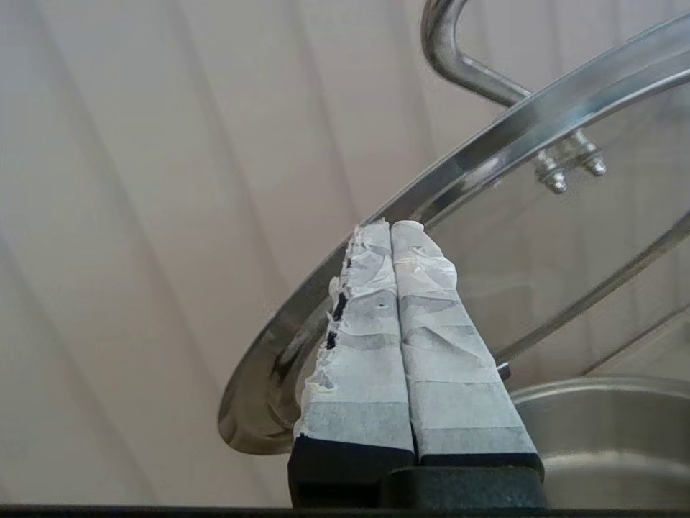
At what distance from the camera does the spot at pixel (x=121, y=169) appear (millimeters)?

294

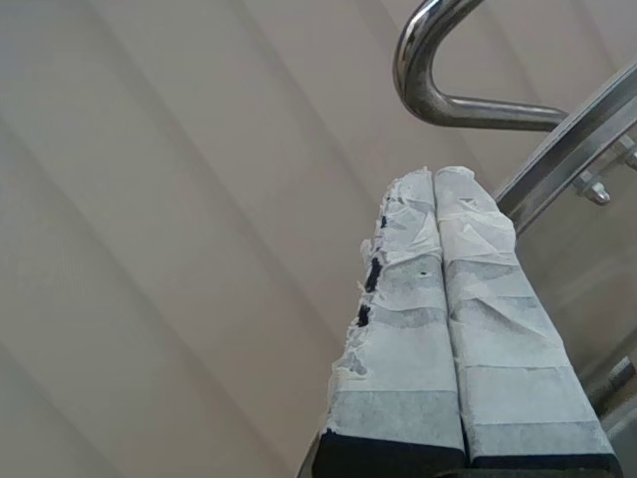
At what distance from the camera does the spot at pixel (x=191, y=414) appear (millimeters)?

350

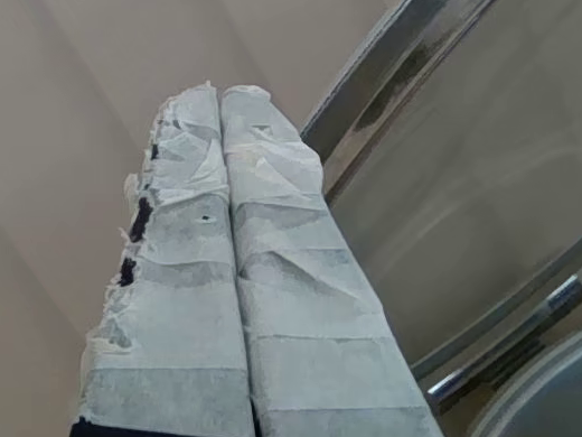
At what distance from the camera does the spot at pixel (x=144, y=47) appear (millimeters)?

333

